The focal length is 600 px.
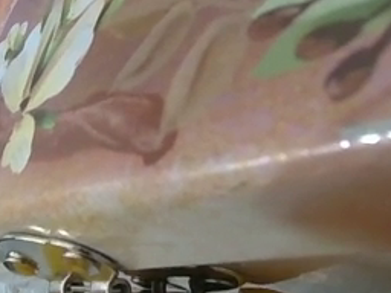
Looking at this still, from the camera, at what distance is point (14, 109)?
82mm

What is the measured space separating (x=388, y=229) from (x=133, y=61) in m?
0.029

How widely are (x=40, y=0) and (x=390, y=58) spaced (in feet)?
0.211

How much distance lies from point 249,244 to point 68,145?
0.023 metres

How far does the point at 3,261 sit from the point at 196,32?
50 millimetres

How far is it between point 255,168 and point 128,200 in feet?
0.054

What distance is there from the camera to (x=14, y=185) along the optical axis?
7.3 centimetres

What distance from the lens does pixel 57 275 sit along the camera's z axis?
0.085 meters

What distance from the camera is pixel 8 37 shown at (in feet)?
0.307

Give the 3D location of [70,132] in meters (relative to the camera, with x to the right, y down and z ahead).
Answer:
(-0.014, -0.002, 0.067)

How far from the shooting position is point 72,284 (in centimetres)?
8.6

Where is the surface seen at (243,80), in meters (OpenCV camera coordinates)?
(0.004, -0.005, 0.047)

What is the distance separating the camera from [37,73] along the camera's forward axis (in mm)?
80

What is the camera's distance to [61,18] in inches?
3.11

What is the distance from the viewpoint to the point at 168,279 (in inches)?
3.45

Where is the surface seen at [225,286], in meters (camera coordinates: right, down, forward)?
(0.004, 0.020, 0.089)

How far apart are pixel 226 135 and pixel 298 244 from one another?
15 mm

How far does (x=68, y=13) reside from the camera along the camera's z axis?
0.257 ft
